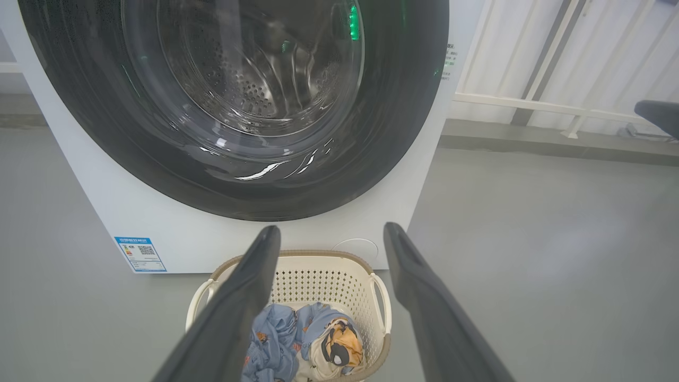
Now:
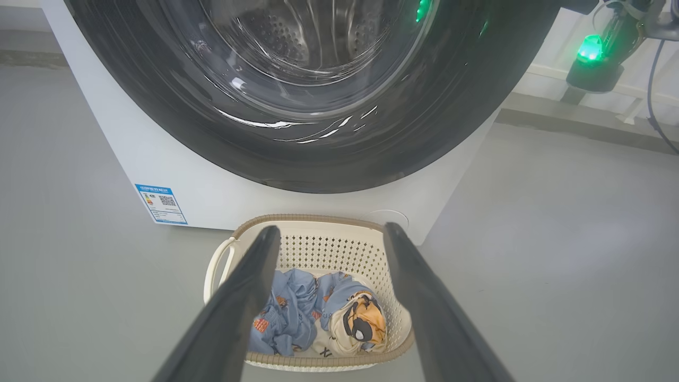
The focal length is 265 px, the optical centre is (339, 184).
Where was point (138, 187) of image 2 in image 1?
[117, 239]
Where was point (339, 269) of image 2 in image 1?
[317, 300]
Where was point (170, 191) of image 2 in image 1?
[148, 240]
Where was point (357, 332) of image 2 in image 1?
[335, 357]
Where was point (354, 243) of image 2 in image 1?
[328, 273]
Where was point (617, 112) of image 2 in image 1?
[561, 128]
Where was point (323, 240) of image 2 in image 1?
[299, 273]
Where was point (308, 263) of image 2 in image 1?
[287, 297]
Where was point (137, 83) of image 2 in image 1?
[118, 145]
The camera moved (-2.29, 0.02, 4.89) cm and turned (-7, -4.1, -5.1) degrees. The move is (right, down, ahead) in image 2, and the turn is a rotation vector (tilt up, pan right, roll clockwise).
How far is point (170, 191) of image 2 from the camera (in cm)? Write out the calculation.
Match in image 1: (148, 240)
Lens distortion: small
Without the rotation = (148, 240) rotated by (7, 4.1, 5.1) degrees = (175, 190)
Shift in x = 175 - 170 = 5 px, too small to triangulate
Estimated depth ~ 46.7 cm
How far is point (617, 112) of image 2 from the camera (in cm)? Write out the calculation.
Match in image 1: (561, 128)
Lens distortion: too large to triangulate
Estimated depth ~ 120.5 cm
